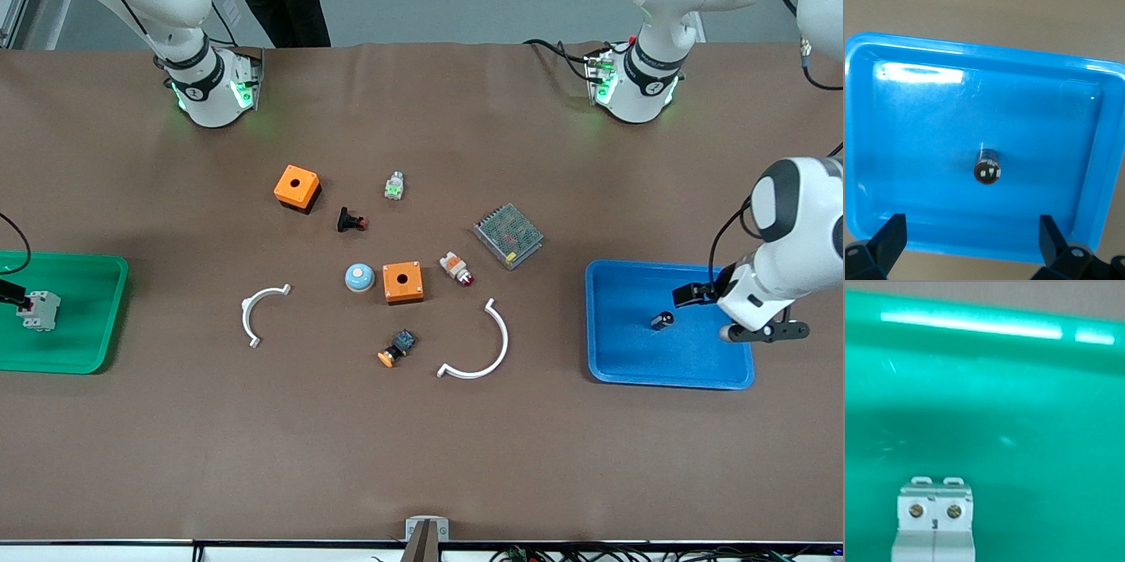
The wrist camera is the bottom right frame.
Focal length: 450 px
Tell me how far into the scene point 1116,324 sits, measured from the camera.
0.222 m.

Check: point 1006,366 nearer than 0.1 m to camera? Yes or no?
No.

